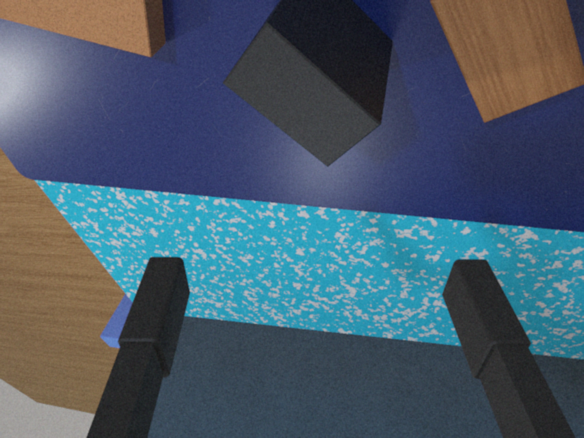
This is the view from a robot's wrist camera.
depth reading for the block at pixel (512, 50) (millimeters):
204
depth reading for the box at pixel (316, 74) (millimeters):
180
depth reading for the spot at pixel (234, 214) (millimeters):
408
depth reading for the spot at pixel (35, 225) (millimeters):
2142
depth reading for the spot at pixel (319, 212) (millimeters):
378
depth reading for the spot at pixel (370, 222) (millimeters):
373
real distance the box at pixel (316, 74) to the block at pixel (512, 50) (millimeters):
104
the spot at pixel (353, 257) z-depth (millimeters):
414
